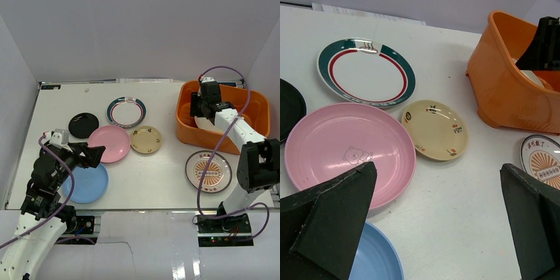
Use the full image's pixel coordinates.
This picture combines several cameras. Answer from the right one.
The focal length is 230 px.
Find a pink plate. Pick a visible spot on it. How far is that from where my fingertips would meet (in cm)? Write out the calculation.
Where the fingertips would meet: at (437, 167), depth ≈ 14.9 cm
Pink plate: at (344, 149), depth ≈ 39.3 cm
Forward = object depth - fingertip depth = 39.3 - 14.9 = 24.4 cm
Right of the fingertips ≈ -16.7 cm
Down from the fingertips ≈ -0.5 cm
Total distance = sqrt(forward^2 + right^2 + down^2) = sqrt(24.4^2 + (-16.7)^2 + (-0.5)^2) = 29.6 cm
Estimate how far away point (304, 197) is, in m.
0.09
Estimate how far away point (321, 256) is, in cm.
8.6
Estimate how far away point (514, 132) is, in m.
0.61
